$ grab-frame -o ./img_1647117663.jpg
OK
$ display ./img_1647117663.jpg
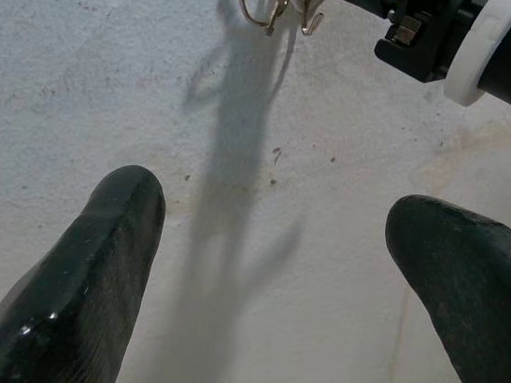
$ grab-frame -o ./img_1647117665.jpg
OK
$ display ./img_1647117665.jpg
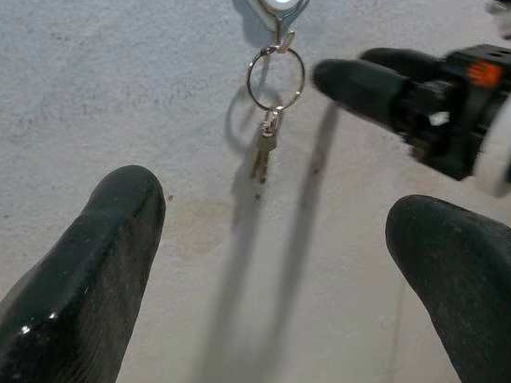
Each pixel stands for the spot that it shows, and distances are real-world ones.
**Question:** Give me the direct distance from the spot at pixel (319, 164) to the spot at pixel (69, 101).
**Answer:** The distance is about 7.2 inches.

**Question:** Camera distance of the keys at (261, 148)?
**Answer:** Maybe 10.7 inches.

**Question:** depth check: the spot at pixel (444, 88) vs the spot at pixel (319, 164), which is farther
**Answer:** It's the spot at pixel (319, 164).

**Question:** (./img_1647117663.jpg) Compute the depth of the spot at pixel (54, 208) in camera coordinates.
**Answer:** It's about 8.9 inches away.

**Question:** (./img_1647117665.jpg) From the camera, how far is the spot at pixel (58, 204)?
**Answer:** It's about 8.9 inches away.

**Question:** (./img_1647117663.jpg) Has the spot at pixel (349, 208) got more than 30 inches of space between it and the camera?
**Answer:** No

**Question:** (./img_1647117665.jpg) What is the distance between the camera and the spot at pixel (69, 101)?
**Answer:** Depth: 8.2 inches.

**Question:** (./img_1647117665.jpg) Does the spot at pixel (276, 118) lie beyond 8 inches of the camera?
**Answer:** Yes

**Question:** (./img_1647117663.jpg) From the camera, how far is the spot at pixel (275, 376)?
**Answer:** The depth is 15.4 inches.

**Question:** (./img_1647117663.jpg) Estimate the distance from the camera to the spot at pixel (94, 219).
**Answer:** 2.8 inches, roughly.

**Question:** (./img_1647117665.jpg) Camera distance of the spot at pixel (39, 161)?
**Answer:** Roughly 8.4 inches from the viewpoint.

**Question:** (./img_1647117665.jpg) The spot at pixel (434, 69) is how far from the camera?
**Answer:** Roughly 7.7 inches from the viewpoint.

